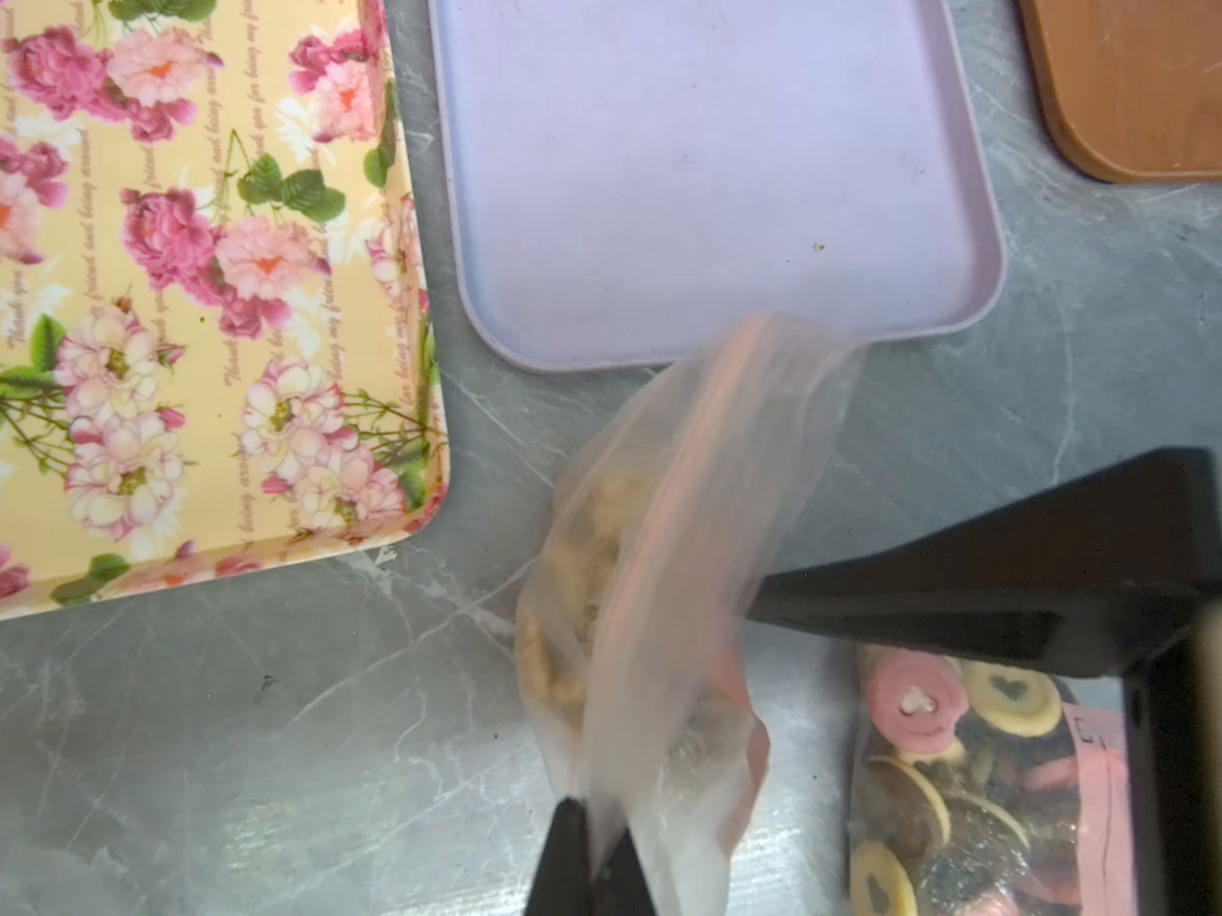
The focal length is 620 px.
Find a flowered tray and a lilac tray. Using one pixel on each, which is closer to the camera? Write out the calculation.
Flowered tray: at (86, 381), depth: about 20.9 cm
Lilac tray: at (706, 111), depth: about 25.8 cm
Depths: 20.9 < 25.8
Closer: flowered tray
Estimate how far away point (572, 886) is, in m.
0.075
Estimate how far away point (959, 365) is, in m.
0.258
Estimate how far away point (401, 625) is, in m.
0.214
